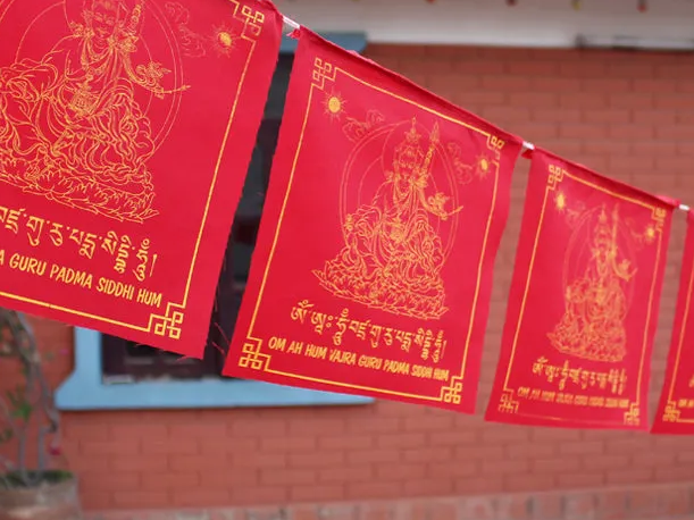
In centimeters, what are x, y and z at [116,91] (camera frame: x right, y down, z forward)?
(-53, -39, 228)

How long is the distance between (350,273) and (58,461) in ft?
11.7

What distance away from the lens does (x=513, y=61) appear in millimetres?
5863

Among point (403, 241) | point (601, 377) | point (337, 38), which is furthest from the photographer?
point (337, 38)

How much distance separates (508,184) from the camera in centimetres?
306

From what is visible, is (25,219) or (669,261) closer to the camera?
(25,219)

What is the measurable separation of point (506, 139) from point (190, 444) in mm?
3378

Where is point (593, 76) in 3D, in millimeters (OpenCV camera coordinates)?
(1528, -1136, 5954)

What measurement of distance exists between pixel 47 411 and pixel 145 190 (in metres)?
3.24

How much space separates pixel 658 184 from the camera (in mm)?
6027

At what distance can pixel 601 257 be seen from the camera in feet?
11.0

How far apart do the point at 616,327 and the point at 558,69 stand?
2.89 metres

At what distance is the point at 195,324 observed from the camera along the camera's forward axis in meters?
2.40

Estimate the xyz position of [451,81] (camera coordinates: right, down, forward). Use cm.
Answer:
(63, -107, 579)

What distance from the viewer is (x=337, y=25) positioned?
18.5 feet

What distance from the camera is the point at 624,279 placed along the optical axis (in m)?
3.41

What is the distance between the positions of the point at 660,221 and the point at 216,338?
9.92 feet

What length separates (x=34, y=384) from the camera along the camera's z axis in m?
5.55

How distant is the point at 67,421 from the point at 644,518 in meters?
3.57

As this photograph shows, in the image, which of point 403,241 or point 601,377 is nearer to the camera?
point 403,241

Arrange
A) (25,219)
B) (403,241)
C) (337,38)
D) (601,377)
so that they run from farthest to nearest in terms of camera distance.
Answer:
(337,38), (601,377), (403,241), (25,219)

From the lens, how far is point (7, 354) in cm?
512

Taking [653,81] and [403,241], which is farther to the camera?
[653,81]
